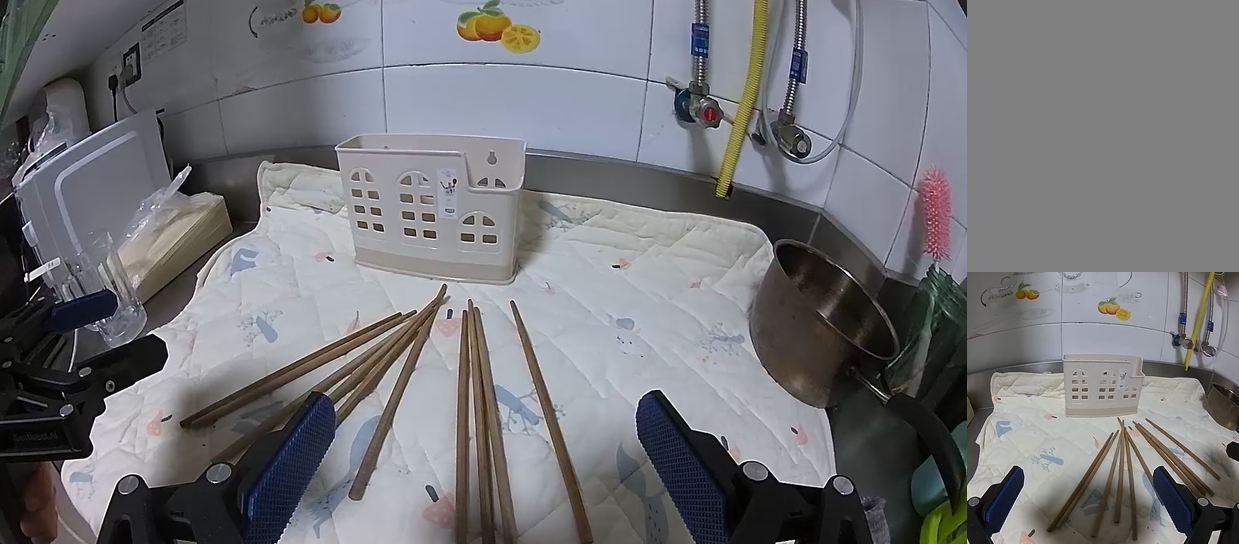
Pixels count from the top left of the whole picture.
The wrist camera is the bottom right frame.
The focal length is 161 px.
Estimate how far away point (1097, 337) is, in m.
0.414
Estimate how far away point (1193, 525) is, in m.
0.052
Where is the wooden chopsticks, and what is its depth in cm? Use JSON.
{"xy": [1121, 472], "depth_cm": 26.1}
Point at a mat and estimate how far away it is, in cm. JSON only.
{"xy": [1024, 441], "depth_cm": 31.4}
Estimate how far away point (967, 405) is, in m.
0.361
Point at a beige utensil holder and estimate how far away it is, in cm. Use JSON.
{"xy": [1102, 386], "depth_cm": 35.1}
